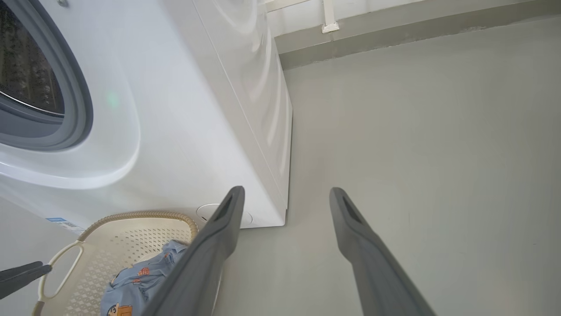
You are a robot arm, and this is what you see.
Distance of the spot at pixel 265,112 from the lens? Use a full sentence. Seen from the camera, the spot at pixel 265,112 lies at a depth of 0.388 m.
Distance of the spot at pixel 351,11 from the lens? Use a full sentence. Seen from the camera, the spot at pixel 351,11 lies at a depth of 0.941 m.
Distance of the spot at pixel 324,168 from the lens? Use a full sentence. Seen from the camera, the spot at pixel 324,168 lies at a depth of 0.522 m.
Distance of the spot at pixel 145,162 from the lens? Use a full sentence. Seen from the camera, the spot at pixel 145,162 lies at a depth of 0.308 m.
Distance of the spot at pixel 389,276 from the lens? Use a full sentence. Seen from the camera, the spot at pixel 389,276 lies at a depth of 0.063 m.
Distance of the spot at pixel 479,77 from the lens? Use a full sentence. Seen from the camera, the spot at pixel 479,77 lies at a depth of 0.583 m.
